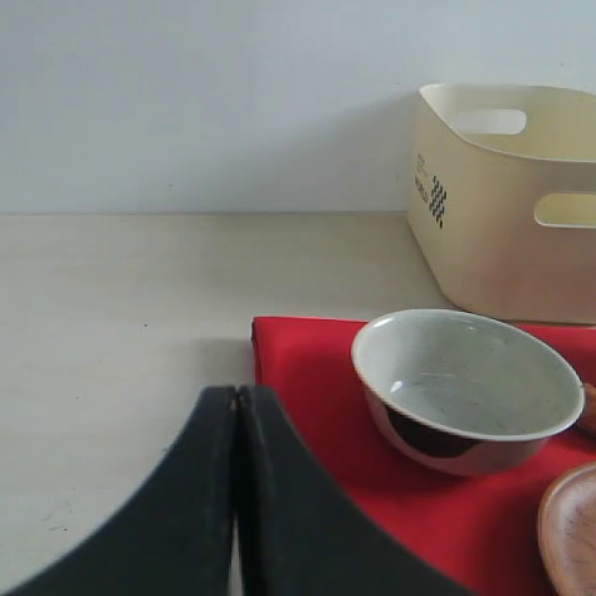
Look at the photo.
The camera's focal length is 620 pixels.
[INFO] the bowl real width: 11.3 centimeters
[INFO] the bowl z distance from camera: 39.2 centimeters
